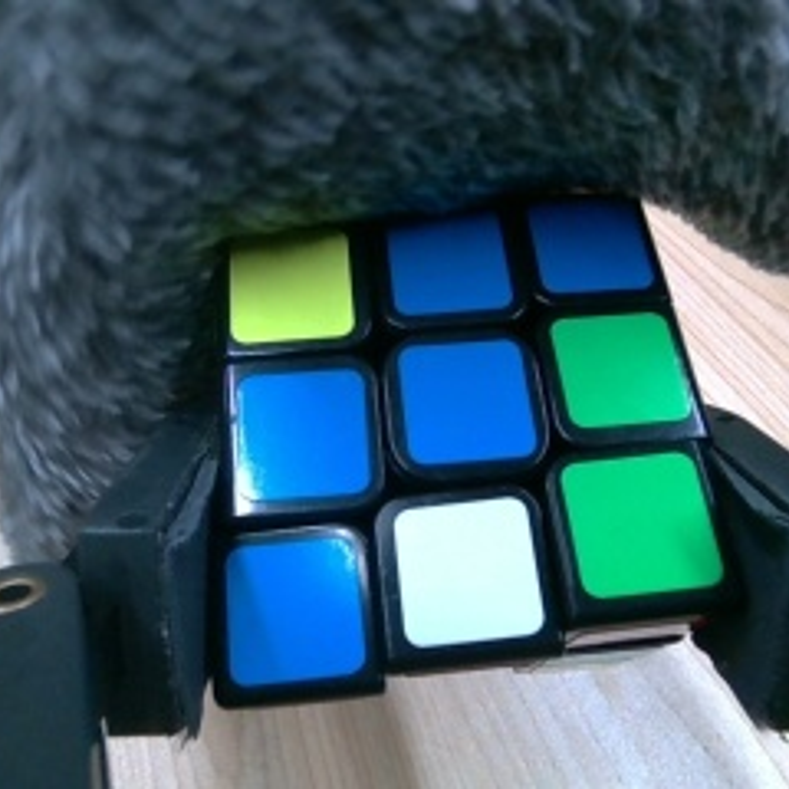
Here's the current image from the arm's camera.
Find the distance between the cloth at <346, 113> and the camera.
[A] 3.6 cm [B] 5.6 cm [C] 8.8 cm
[C]
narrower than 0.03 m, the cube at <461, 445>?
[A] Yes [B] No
[B]
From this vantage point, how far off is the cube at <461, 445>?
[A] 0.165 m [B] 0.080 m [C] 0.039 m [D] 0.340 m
[B]
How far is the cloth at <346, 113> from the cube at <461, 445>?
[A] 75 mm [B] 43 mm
[B]
